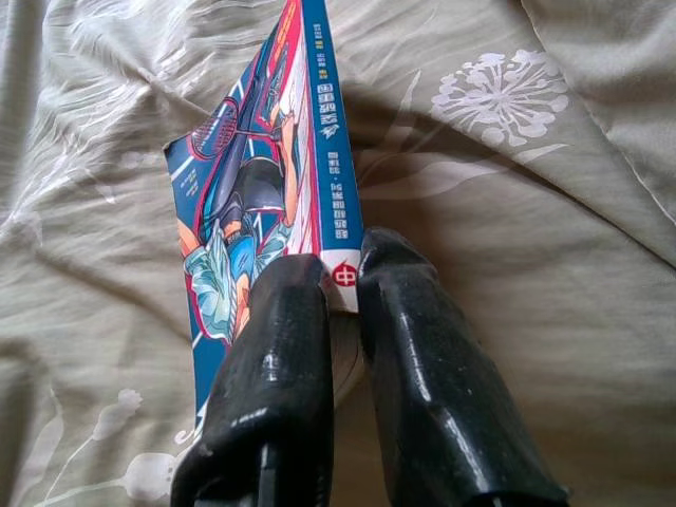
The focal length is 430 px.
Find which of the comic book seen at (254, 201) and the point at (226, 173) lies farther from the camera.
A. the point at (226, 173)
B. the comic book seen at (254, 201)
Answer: A.
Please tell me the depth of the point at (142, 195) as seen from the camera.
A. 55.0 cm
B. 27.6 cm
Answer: B.
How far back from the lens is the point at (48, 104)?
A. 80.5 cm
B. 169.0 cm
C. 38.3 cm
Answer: C.
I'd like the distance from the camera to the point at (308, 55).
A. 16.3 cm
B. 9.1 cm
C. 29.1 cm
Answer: A.
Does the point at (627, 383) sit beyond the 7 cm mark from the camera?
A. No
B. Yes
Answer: B.
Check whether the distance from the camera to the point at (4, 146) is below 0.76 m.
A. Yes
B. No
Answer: A.
